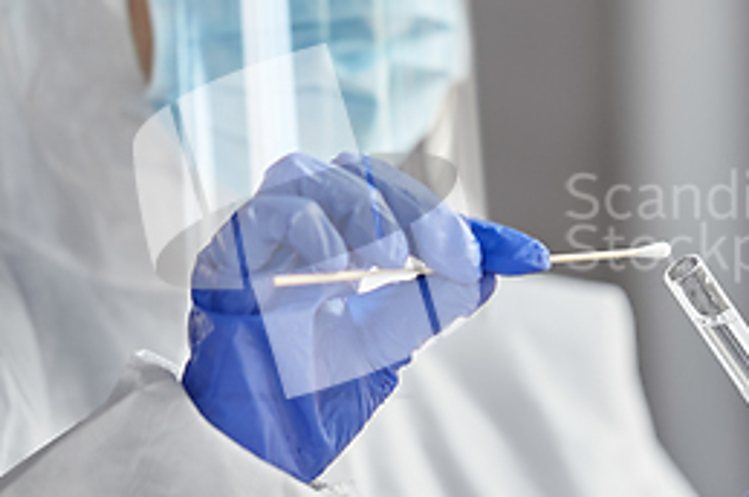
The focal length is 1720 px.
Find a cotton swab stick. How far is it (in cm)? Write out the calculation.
Position in the image: (423, 270)
Opposite edges: (273, 281), (669, 249)
Size in pixels = √((669 - 273)² + (281 - 249)²) = 397 px
Actual size ≈ 15.2 cm
Depth = focal length × actual size / size in pixels = 1720 × 15.2 / 397 = 65.9 cm
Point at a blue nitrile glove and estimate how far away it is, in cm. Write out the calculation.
Position in the image: (331, 330)
Opposite edges: (203, 414), (443, 206)
Size in pixels = √((443 - 203)² + (414 - 206)²) = 318 px
Actual size ≈ 12.1 cm
Depth = focal length × actual size / size in pixels = 1720 × 12.1 / 318 = 65.4 cm
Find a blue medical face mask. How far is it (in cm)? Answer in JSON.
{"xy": [316, 7], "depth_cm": 71.9}
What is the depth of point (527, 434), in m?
0.91
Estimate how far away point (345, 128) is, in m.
0.70
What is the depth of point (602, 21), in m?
0.98
